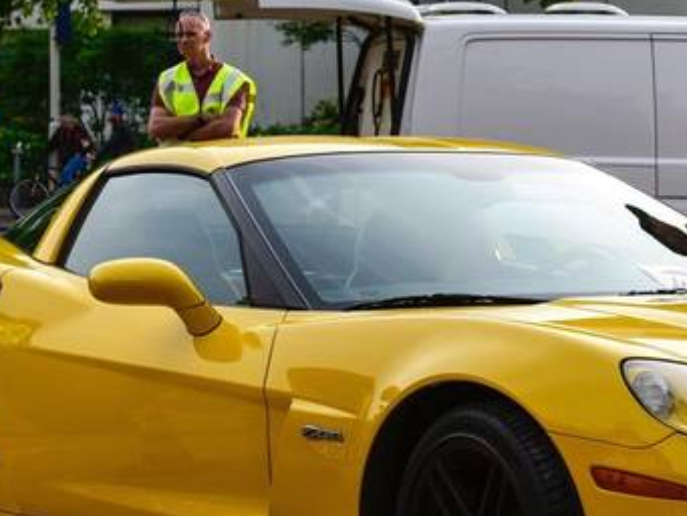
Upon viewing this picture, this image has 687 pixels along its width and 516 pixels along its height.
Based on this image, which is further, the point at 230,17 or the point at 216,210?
the point at 230,17

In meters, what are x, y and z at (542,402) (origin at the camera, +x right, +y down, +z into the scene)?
(0.39, 0.28, 5.59)

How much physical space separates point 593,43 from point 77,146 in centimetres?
2795

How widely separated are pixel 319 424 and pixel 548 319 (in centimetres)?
57

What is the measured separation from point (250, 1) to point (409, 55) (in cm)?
80

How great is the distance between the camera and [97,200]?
24.9 ft

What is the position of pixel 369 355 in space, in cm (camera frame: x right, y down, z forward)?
(6, 21, 611)

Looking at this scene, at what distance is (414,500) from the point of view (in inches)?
231

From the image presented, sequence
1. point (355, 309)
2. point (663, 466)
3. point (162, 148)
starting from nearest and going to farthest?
point (663, 466), point (355, 309), point (162, 148)

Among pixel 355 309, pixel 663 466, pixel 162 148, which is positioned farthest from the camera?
pixel 162 148

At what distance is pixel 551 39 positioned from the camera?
1267cm

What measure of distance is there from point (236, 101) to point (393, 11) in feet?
3.14

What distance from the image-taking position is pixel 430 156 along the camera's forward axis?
7.12 m

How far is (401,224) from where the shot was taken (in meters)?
6.73

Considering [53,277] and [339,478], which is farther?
[53,277]

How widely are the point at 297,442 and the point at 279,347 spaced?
265 mm

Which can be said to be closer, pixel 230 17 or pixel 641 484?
pixel 641 484

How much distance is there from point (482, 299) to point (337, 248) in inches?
18.5

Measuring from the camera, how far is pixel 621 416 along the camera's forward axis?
5.47 m

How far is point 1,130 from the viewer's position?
45.8 meters

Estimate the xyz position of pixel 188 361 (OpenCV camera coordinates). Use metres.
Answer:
(-0.36, 0.24, 6.63)

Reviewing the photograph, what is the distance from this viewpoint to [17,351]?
7271mm

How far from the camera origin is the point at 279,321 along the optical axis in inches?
255
